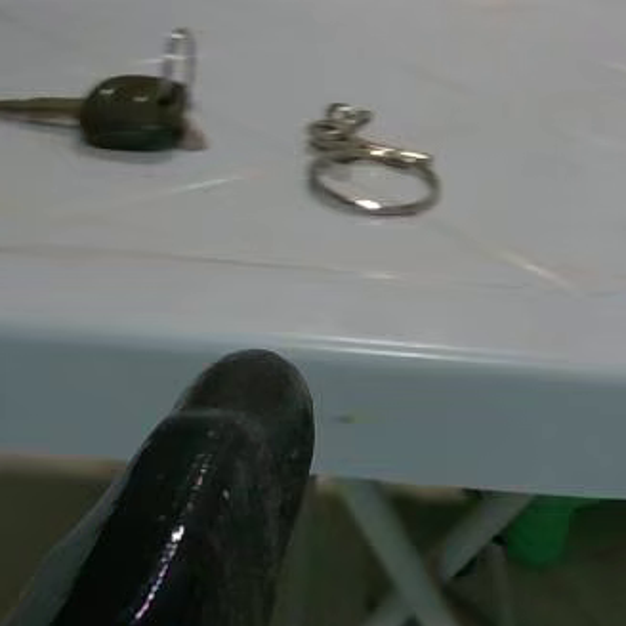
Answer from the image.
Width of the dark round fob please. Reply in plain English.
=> A grasp on the dark round fob requires a jaw opening of about 32 millimetres.
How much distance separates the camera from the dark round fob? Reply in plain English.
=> Seen from the camera, the dark round fob lies at a depth of 246 millimetres.
